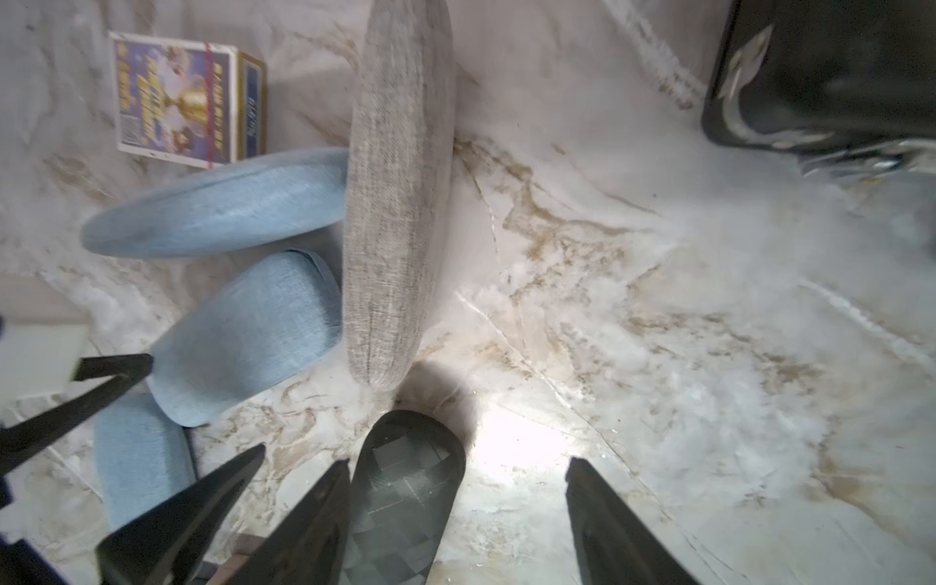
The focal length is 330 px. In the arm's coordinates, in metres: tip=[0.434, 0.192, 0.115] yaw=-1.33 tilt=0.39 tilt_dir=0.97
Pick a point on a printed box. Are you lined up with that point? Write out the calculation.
Printed box: at (190, 88)
Spot straight below the gripper: (508, 356)
Error right in the picture ≈ -0.174 m
Error up in the picture ≈ 0.137 m
Picture right, in the arm's axes = (cos(yaw), sin(yaw)) = (cos(-1.33), sin(-1.33)) = (0.238, -0.971)
Picture up, in the arm's axes = (-sin(yaw), cos(yaw)) = (0.971, 0.238)
Move = error right · picture right + error up · picture up = -0.174 · (0.238, -0.971) + 0.137 · (0.971, 0.238) = (0.092, 0.202) m
Target = tip + move = (0.434, 0.192) + (0.092, 0.202) = (0.526, 0.394) m
Length of the move = √(0.092² + 0.202²) = 0.222 m
Lined up (within 0.02 m)? 0.222 ≥ 0.02, so no
